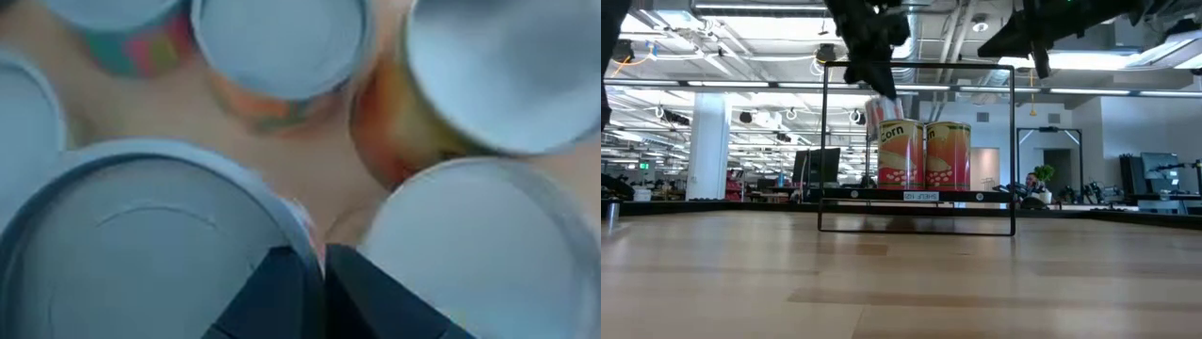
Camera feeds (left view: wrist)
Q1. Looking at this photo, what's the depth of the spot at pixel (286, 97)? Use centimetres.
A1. 22.5 cm.

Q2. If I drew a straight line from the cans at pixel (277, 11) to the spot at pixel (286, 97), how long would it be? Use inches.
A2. 1.4 in.

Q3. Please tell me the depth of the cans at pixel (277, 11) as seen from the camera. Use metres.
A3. 0.237 m.

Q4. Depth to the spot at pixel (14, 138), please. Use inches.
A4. 8.6 in.

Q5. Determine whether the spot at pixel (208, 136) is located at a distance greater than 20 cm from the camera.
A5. Yes.

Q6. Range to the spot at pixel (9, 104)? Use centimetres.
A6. 22.0 cm.

